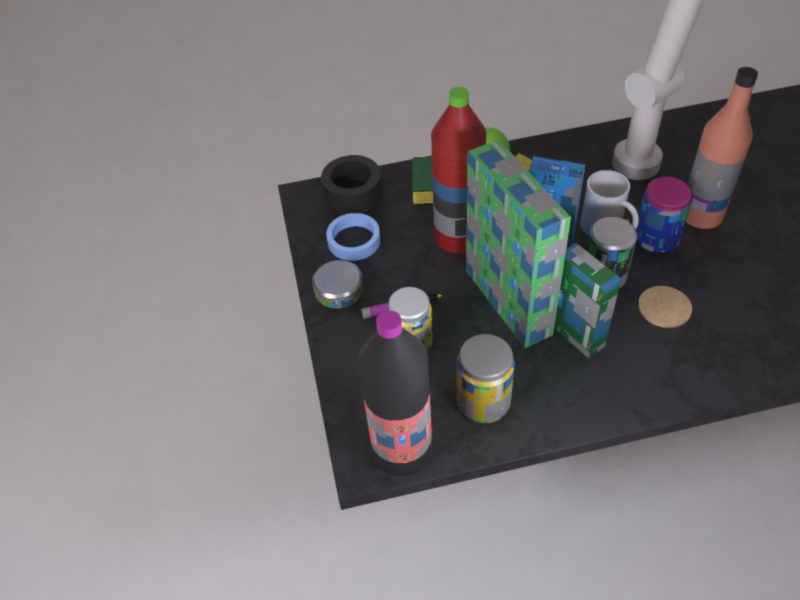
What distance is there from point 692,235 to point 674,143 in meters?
0.25

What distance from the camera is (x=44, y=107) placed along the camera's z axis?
285.9 centimetres

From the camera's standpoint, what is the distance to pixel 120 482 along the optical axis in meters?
1.92

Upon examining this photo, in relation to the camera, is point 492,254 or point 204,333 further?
point 204,333

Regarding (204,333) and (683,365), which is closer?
(683,365)

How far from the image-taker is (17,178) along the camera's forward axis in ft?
8.62

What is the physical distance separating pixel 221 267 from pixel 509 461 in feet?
4.50

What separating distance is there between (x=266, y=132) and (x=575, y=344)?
1.70m

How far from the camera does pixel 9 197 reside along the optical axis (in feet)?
8.43

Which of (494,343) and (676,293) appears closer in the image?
(494,343)

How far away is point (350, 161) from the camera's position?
60.72 inches

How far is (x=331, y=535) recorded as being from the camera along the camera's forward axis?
5.921 ft

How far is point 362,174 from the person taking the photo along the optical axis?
5.123ft

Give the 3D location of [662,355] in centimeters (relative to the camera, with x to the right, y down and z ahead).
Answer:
(41.4, 8.7, 128.3)

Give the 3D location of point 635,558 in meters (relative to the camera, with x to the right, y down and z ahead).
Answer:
(0.502, 0.551, 1.736)

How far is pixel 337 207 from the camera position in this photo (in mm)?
1515

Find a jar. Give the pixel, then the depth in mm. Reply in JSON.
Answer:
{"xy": [663, 214], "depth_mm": 1345}

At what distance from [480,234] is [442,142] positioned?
0.16m

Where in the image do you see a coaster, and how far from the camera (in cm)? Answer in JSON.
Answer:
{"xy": [665, 306], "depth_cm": 133.9}
